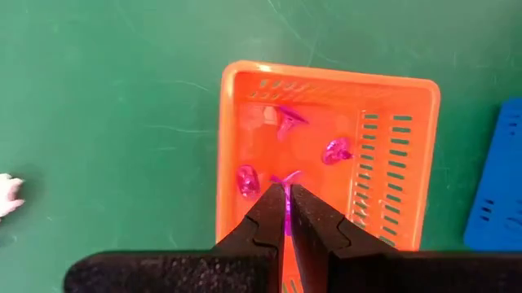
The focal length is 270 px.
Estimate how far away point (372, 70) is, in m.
0.189
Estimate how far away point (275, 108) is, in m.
0.171
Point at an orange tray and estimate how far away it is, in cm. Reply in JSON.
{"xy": [376, 109], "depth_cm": 17.0}
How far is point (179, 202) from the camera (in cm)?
17.2
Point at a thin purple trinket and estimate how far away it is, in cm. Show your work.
Location: (336, 153)
Edge pixels: (322, 155), (348, 146)
Size in the image = sqrt((348 - 322)^2 + (155 - 146)^2) = 28 px
Actual size ≈ 2.0 cm
Distance = focal length * actual size / size in the image = 270 * 2.0 / 28 = 19.3 cm
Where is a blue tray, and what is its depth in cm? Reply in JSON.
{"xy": [493, 229], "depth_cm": 20.2}
